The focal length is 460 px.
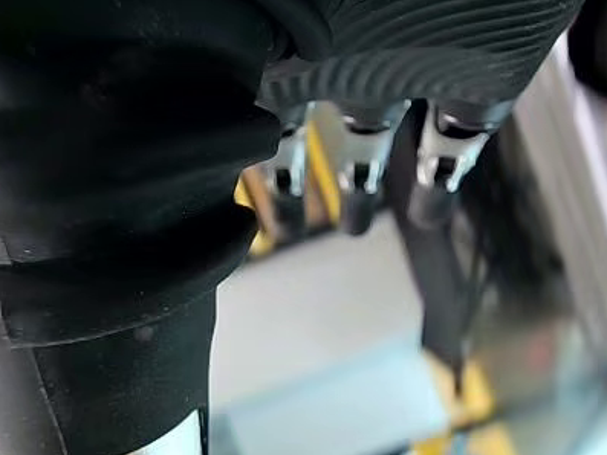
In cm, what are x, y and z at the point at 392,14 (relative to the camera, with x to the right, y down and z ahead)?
(1.3, -3.1, 7.2)

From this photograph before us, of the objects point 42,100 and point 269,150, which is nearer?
point 42,100

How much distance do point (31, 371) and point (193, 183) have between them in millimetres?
36

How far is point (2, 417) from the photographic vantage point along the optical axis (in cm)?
6.5

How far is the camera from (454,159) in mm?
174

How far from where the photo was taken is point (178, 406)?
0.077m

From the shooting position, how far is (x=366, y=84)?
0.092m

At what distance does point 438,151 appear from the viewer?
0.173 meters

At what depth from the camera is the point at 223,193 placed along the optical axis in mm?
71

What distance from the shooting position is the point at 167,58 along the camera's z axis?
55mm

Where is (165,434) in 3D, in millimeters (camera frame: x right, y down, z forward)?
(-24, 36, 76)

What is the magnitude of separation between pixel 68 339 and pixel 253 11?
0.155 feet

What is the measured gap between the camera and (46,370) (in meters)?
0.063

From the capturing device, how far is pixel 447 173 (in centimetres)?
18.1

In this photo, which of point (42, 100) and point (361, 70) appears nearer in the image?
point (42, 100)

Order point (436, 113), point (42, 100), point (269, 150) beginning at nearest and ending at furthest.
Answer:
point (42, 100), point (269, 150), point (436, 113)

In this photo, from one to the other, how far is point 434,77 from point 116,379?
0.079 meters

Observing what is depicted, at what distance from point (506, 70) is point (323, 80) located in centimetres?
3.7

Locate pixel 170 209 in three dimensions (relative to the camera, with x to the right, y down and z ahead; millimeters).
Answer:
(-18, -2, 64)

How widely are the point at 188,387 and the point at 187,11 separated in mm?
57

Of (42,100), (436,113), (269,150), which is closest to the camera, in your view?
(42,100)

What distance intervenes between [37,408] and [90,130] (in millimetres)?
43
